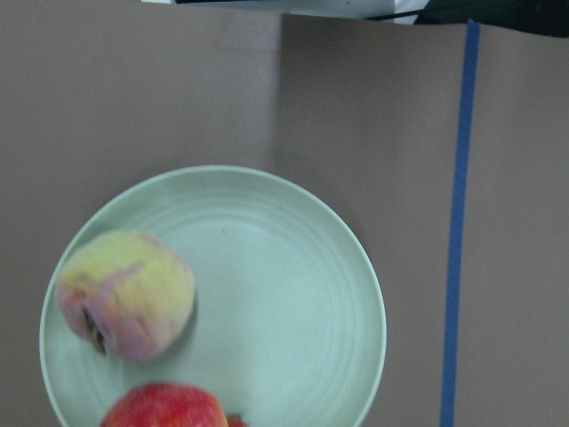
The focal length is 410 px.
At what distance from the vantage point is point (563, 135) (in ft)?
1.04

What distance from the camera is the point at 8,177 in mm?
298

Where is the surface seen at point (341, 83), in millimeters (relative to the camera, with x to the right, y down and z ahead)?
(44, -98, 313)

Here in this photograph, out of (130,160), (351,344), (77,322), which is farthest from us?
(130,160)

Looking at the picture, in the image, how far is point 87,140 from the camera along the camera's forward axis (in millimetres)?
302

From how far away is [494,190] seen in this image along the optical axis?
311mm

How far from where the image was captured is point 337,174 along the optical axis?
30.7 cm

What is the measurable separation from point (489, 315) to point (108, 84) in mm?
332

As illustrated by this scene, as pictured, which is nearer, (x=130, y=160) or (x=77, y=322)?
(x=77, y=322)

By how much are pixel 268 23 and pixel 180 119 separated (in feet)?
0.33

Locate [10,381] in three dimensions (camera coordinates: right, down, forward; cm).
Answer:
(-19.3, 11.9, 28.7)

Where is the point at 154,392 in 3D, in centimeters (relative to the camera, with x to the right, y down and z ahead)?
(-7.6, 10.5, 23.8)

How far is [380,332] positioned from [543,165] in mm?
182

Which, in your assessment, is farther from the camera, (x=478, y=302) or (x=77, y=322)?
(x=478, y=302)

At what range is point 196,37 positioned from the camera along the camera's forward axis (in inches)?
12.26

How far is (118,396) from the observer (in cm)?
28.0

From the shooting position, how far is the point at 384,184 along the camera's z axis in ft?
1.01

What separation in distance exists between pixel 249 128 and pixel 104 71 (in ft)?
0.38

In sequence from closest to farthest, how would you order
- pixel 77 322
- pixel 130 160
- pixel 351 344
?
1. pixel 77 322
2. pixel 351 344
3. pixel 130 160

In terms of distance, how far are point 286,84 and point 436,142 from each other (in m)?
0.12

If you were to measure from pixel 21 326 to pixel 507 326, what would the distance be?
1.155 ft

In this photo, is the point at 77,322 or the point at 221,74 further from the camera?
the point at 221,74

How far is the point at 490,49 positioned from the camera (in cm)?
32.0
